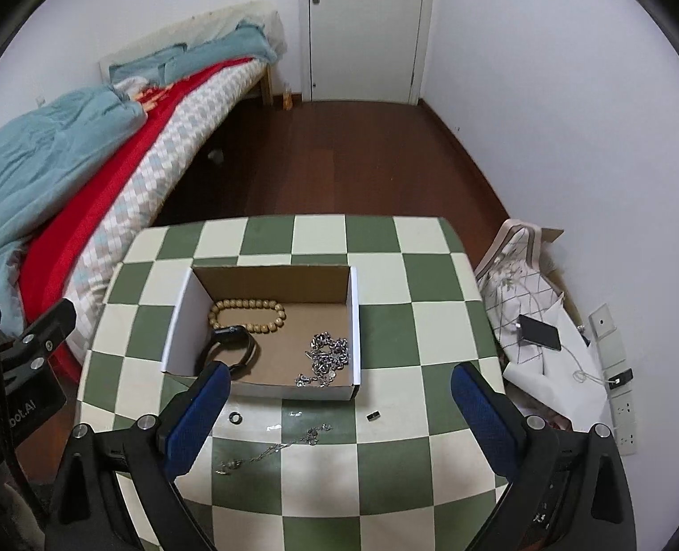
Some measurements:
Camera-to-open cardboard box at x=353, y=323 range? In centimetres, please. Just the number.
24.0
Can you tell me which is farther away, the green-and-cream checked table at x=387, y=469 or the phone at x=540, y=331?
phone
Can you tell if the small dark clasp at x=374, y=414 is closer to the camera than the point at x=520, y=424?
No.
